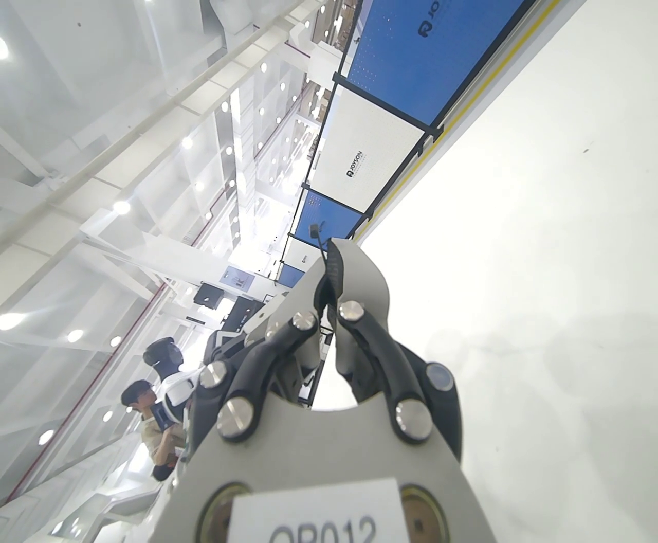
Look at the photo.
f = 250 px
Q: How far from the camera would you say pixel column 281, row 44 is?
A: 6.55 metres
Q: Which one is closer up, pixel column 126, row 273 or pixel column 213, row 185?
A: pixel column 126, row 273
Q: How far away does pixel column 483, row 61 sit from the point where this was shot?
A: 1.75 metres
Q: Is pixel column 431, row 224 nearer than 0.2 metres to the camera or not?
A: no
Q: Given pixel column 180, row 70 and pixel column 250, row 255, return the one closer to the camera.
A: pixel column 180, row 70
